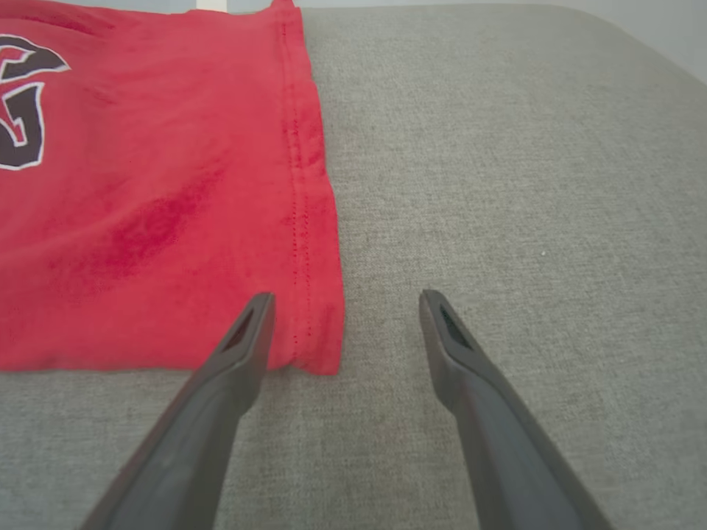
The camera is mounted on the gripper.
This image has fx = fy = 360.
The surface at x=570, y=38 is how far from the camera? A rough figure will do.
approx. 28 centimetres
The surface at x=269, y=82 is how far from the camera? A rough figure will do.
approx. 21 centimetres
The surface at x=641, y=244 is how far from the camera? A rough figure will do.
approx. 14 centimetres
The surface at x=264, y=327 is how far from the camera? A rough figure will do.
approx. 10 centimetres
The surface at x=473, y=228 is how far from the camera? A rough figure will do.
approx. 15 centimetres
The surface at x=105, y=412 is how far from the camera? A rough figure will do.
approx. 11 centimetres
